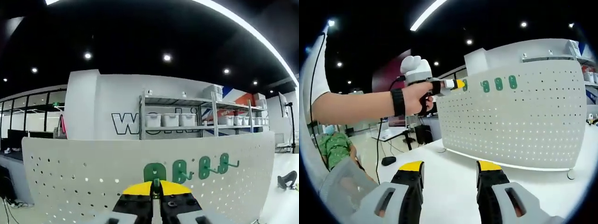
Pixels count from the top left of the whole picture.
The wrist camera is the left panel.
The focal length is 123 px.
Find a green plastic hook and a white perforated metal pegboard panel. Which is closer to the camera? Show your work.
Green plastic hook: pixel (155, 171), depth: about 12.3 cm
White perforated metal pegboard panel: pixel (81, 168), depth: about 16.3 cm
Comparison: 12.3 < 16.3
Closer to the camera: green plastic hook
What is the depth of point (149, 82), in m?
2.791
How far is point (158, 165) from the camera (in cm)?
12.6
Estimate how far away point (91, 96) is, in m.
2.224
